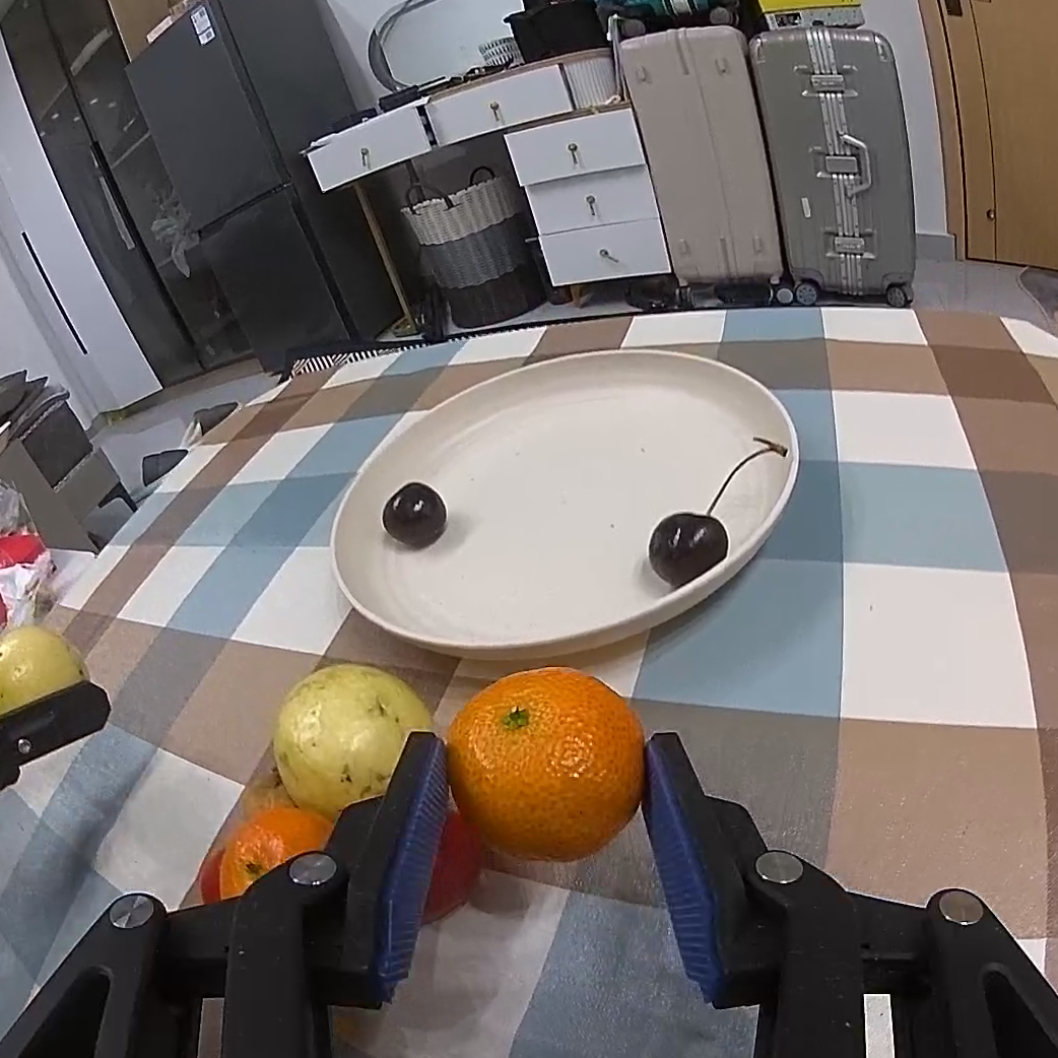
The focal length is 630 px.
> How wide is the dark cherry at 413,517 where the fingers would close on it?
3.2 centimetres
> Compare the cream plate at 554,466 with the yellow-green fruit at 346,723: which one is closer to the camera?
the yellow-green fruit
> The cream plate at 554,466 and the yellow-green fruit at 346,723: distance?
19.6 centimetres
